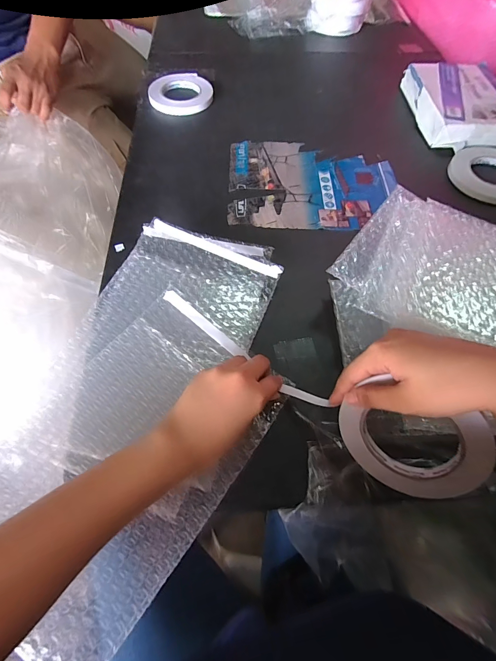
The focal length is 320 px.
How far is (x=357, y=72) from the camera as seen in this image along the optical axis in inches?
27.59

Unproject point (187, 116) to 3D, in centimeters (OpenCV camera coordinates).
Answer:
(-11.8, -41.3, 61.0)

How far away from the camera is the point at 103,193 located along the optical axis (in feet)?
2.33

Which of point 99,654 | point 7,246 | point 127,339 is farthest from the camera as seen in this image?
point 7,246

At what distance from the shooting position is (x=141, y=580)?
267 millimetres

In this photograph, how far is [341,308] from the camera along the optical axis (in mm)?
393

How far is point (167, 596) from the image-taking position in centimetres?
45.6

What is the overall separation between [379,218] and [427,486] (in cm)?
30.0

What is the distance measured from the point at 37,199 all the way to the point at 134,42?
3.859 ft

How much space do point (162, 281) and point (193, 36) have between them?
2.516 feet

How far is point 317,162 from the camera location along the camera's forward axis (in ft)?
1.85

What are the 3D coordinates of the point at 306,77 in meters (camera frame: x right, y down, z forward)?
(0.128, -0.553, 0.698)

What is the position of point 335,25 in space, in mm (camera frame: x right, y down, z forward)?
(211, -736, 769)

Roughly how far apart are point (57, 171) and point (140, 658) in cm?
83.5

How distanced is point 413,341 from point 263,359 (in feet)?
0.43

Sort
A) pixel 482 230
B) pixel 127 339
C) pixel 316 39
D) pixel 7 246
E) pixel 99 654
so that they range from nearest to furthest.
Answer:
pixel 99 654 < pixel 127 339 < pixel 482 230 < pixel 7 246 < pixel 316 39

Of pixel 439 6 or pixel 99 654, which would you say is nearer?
pixel 99 654

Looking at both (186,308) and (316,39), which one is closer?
(186,308)

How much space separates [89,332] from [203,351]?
0.13 meters

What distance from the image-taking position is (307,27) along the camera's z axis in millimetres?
800

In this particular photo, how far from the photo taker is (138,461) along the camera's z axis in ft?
0.82

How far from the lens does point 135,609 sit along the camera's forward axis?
25.9 cm

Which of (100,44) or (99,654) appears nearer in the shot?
(99,654)
